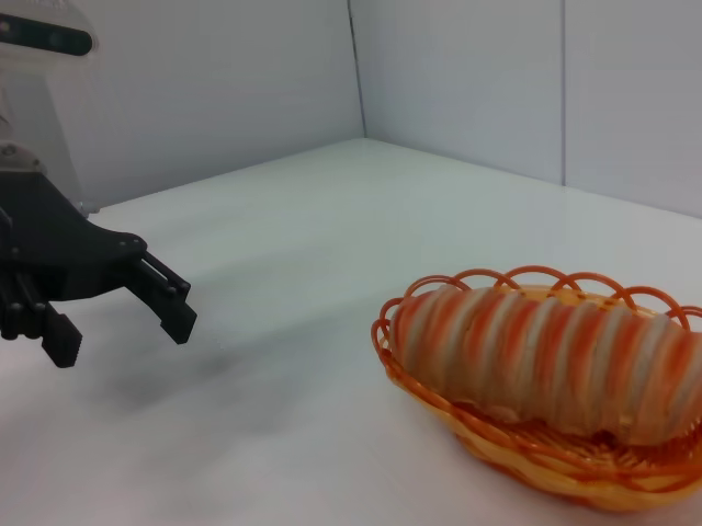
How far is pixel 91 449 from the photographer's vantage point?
1.269ft

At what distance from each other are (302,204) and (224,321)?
27.8 centimetres

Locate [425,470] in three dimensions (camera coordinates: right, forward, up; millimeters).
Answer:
(33, 329, -102)

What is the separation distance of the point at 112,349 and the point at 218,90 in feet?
1.725

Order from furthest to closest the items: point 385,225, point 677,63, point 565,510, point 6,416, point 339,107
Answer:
point 339,107 → point 385,225 → point 677,63 → point 6,416 → point 565,510

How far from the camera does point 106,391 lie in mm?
444

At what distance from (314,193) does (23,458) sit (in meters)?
0.478

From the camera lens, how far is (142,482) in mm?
353

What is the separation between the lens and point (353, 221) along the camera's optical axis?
2.243 ft

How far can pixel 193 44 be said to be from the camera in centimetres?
89.4

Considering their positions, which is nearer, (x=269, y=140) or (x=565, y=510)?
(x=565, y=510)

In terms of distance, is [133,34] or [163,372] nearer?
[163,372]

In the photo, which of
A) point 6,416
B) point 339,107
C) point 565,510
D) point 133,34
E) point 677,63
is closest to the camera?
point 565,510

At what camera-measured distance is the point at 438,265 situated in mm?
551

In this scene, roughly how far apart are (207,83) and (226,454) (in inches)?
26.35

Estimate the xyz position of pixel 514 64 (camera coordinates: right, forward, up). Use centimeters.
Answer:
(16.4, 69.9, 21.0)

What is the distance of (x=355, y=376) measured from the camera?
0.418m

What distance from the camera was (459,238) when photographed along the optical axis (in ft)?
1.970

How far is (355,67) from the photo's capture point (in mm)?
1011

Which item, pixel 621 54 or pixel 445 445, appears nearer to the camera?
pixel 445 445

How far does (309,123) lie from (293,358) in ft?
2.049

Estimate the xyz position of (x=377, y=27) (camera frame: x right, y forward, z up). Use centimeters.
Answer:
(2.7, 91.6, 32.5)

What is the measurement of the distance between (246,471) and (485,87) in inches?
21.57
